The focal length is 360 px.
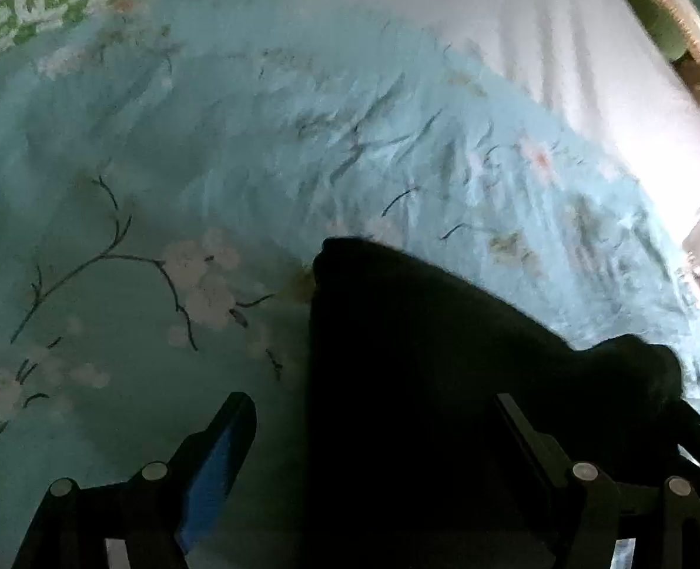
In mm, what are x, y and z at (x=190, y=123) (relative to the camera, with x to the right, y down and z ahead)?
(-111, -112, 216)

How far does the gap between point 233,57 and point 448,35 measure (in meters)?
0.339

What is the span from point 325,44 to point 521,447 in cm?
41.2

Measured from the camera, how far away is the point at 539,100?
0.502 m

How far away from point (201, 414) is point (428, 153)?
285 millimetres

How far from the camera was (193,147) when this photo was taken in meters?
0.207

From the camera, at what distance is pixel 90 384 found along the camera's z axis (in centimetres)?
11.9

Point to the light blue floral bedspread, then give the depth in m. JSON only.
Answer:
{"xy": [141, 188], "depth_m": 0.177}

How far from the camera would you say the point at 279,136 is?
245 millimetres

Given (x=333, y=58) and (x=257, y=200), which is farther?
(x=333, y=58)

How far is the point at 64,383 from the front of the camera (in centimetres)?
11.3

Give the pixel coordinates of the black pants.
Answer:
[412,435]

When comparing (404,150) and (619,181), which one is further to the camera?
(619,181)

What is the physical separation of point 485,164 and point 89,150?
14.19 inches

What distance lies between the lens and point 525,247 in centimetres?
31.4

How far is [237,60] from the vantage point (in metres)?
0.276

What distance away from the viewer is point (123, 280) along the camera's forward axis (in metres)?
0.149

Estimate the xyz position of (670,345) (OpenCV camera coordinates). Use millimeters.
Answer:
(458, 82, 361)

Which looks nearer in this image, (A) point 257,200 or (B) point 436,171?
(A) point 257,200
